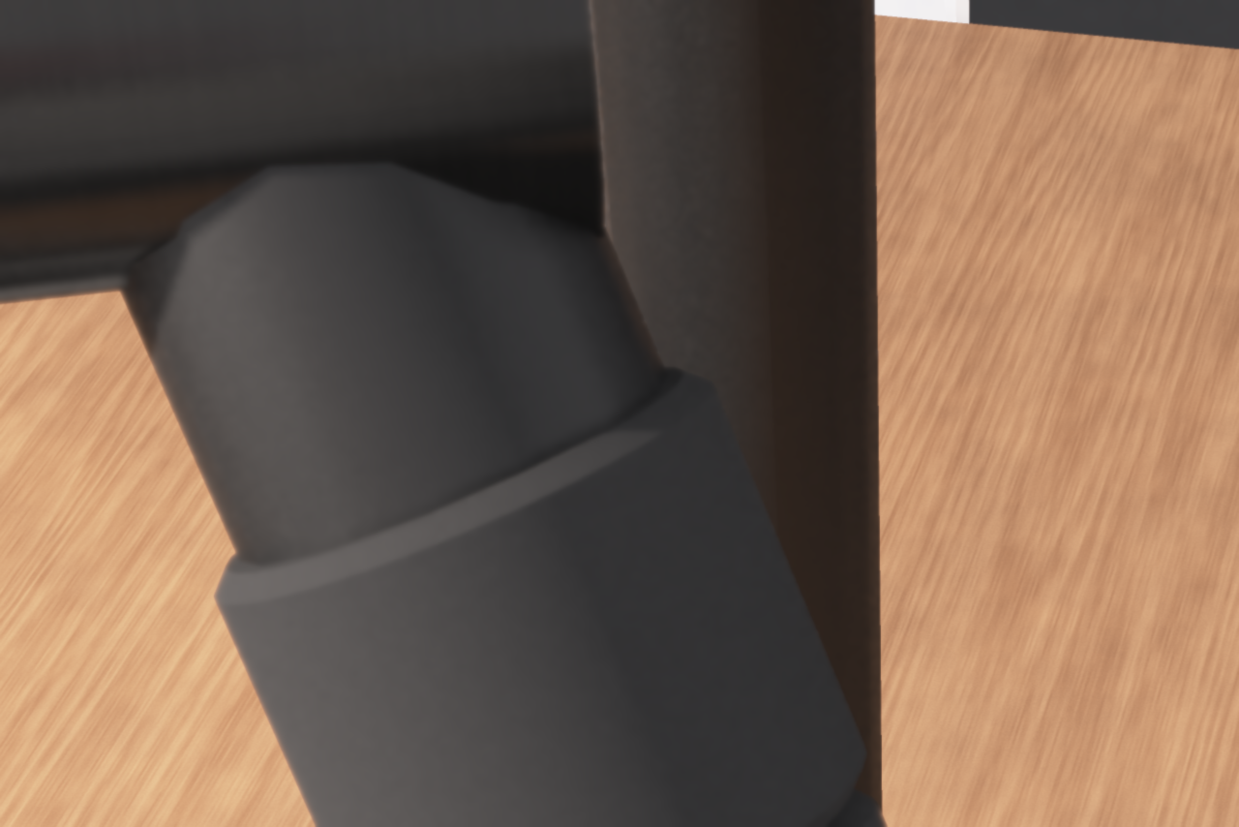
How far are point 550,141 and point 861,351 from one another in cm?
36.3

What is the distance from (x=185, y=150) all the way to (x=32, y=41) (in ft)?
0.073

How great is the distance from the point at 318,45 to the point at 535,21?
0.026 meters

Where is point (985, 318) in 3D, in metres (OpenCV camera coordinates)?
(0.156, -0.041, 1.461)

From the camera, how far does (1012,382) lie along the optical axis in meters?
1.422

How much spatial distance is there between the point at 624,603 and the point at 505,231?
4.8 centimetres

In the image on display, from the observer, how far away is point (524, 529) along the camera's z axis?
1.358 feet

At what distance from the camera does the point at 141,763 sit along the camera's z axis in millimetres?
1268

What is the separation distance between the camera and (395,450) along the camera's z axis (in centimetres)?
41.6

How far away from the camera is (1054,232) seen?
1510mm

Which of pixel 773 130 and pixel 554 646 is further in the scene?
pixel 773 130

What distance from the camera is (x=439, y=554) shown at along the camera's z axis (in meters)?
0.413

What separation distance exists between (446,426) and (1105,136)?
118.7 centimetres

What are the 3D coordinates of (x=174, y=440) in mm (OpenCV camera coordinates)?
(-185, 11, 1431)

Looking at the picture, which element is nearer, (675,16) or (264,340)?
(264,340)

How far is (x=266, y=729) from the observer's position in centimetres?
127.9

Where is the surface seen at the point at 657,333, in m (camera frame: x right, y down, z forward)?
(0.008, -0.018, 0.756)

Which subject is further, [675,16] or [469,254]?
[675,16]

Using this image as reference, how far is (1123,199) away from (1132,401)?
6.01 inches

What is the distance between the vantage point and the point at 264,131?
40.7 cm

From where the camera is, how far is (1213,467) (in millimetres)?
1367
